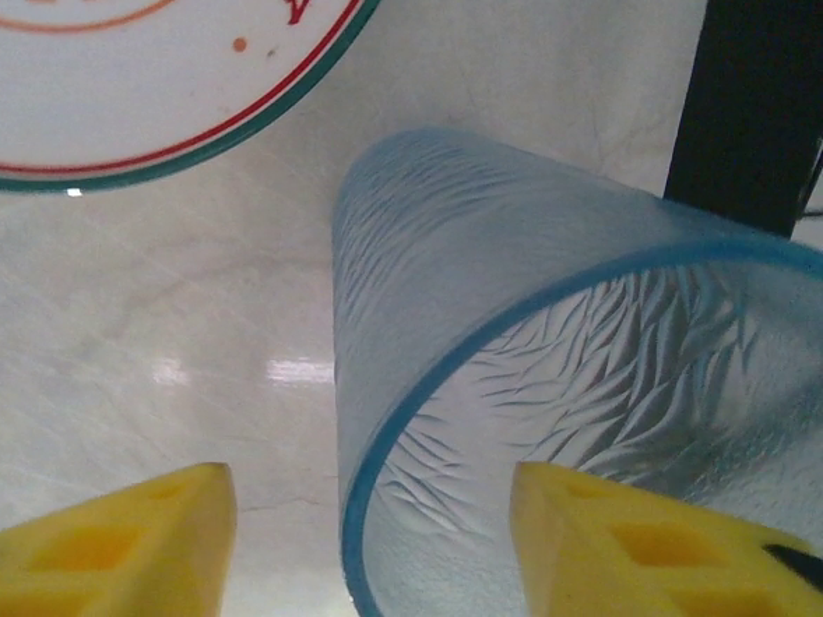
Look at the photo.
Laterally, the plate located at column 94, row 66 lies away from the gripper tips by 0.07 m to the left.
Projected onto the approach axis, the distance from the fingertips to the plate comes to 0.09 m.
To point straight at the plate, the robot's hand shifts in its camera picture up.
